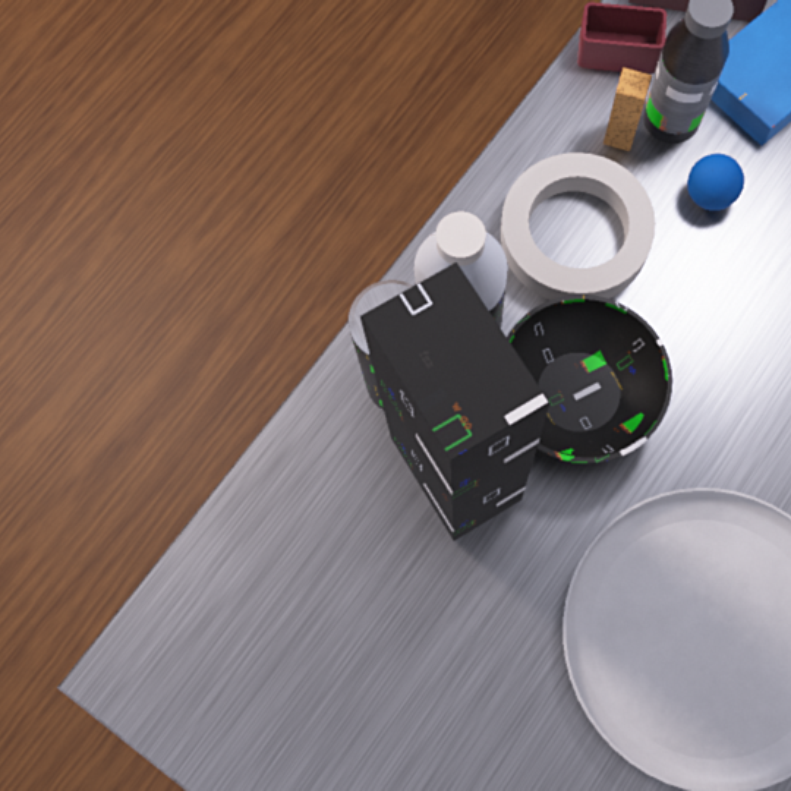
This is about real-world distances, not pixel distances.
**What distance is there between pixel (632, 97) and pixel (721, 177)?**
3.5 in.

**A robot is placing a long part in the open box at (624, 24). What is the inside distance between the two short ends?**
2.4 in.

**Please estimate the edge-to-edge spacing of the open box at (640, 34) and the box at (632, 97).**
1.8 in.

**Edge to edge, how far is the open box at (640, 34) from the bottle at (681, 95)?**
0.8 in.

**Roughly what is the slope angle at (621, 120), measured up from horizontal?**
90 degrees.

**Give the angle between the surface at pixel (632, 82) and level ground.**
0 degrees.

